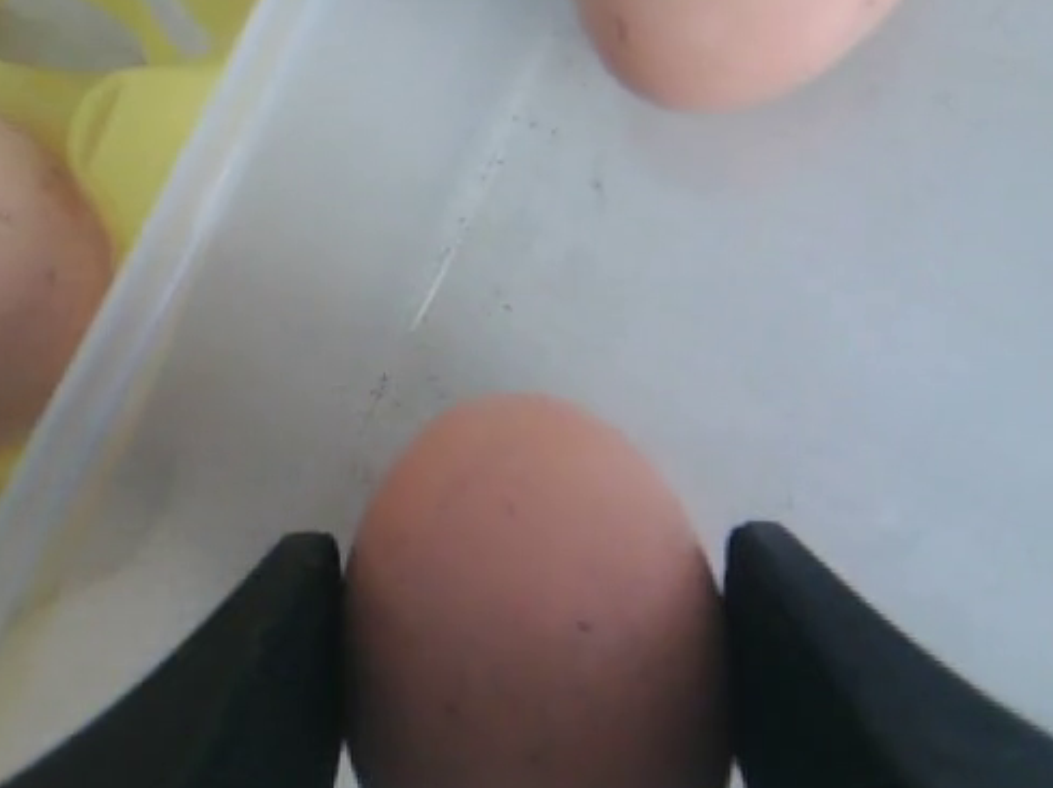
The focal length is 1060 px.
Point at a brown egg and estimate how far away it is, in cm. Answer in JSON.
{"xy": [537, 705], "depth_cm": 9.6}
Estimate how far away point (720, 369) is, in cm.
14.6
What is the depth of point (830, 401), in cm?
14.3
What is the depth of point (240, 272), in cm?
16.1
